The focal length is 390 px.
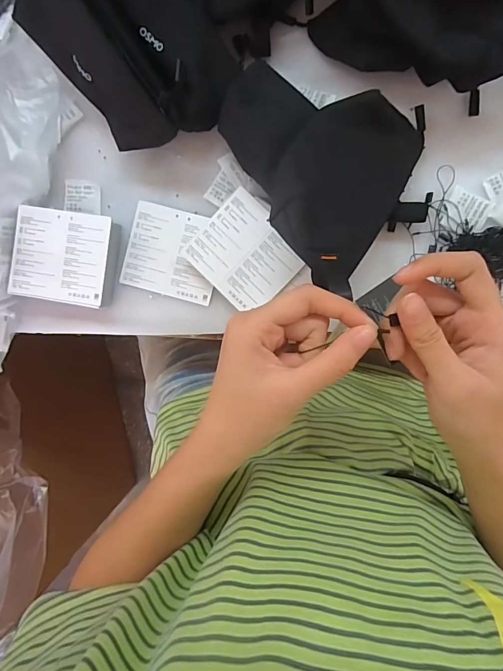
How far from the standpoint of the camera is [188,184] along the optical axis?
408mm

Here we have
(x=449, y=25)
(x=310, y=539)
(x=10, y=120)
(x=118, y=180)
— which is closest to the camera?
(x=310, y=539)

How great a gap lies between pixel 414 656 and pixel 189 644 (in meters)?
0.108

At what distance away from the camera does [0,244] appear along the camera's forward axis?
0.400 m

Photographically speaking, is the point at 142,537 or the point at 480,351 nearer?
the point at 480,351

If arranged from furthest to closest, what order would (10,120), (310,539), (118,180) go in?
1. (118,180)
2. (10,120)
3. (310,539)

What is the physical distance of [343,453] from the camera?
332mm

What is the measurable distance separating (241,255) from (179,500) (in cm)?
22.4

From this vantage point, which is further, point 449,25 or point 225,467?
point 449,25

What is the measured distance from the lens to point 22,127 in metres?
0.355

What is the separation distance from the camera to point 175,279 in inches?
16.36

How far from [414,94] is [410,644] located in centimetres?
42.2

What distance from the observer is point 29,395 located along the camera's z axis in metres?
1.106

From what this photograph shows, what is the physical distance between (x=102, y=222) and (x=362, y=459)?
1.076 feet

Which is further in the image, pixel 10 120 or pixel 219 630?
pixel 10 120

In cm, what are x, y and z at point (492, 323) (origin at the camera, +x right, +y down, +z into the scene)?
(13.2, -0.7, 21.1)

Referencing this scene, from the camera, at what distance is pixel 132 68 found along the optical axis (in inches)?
12.75

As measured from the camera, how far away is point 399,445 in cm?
35.3

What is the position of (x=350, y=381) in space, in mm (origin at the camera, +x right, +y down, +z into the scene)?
(108, 48, 429)

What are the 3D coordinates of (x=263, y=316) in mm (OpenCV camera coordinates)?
(7, -11, 219)

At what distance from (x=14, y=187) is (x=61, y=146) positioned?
72 millimetres

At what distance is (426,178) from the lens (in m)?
0.368

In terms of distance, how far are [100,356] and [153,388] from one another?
0.812 metres
